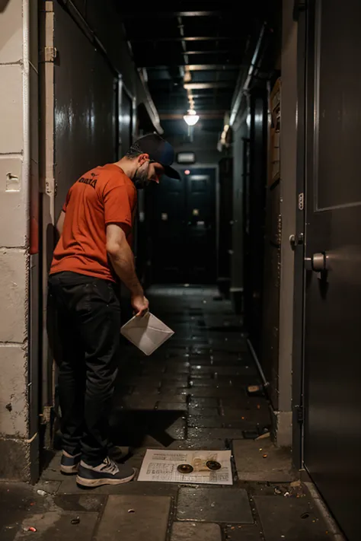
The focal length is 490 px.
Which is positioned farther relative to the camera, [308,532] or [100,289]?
[100,289]

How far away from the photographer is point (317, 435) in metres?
2.47

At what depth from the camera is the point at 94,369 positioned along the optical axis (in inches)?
102

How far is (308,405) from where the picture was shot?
2.62 meters

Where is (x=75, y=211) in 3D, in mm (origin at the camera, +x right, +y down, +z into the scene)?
(-577, -321, 2654)

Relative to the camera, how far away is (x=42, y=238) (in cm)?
274

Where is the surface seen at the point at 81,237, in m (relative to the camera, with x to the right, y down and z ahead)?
(-0.53, -0.18, 2.61)

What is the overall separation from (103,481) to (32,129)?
1915 millimetres

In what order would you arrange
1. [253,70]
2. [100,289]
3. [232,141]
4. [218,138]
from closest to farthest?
1. [100,289]
2. [253,70]
3. [232,141]
4. [218,138]

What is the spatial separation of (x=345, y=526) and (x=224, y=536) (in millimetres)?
528

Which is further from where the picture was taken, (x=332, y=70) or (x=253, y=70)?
(x=253, y=70)

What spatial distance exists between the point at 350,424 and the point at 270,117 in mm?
2433

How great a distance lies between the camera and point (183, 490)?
257cm

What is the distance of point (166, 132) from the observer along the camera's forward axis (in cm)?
1066

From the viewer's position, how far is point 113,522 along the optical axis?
2271 millimetres

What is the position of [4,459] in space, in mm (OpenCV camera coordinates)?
(-937, 1012, 2592)

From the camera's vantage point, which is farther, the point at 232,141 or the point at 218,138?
the point at 218,138

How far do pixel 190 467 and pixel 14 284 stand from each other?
1.43 metres

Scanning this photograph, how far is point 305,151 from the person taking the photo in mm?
2658

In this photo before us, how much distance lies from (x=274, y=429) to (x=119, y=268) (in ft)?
4.90

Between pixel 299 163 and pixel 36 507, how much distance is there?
88.9 inches

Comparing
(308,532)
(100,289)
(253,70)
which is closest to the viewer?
(308,532)

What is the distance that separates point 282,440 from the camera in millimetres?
3062
